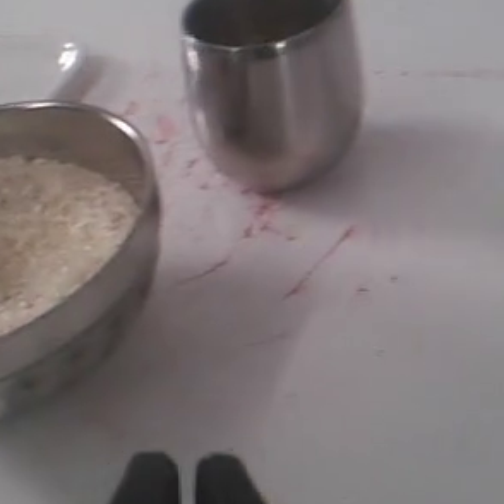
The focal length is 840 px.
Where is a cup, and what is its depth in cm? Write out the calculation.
Location: (271, 62)
Edges: (187, 93), (359, 64)
Apparent size = √((359 − 187)² + (93 − 64)²) = 174 px
Physical size ≈ 7.3 cm
Distance = focal length × physical size / apparent size = 840 × 7.3 / 174 = 35.2 cm
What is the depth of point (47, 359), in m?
0.27
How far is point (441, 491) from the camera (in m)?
0.27
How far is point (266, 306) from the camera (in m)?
0.34
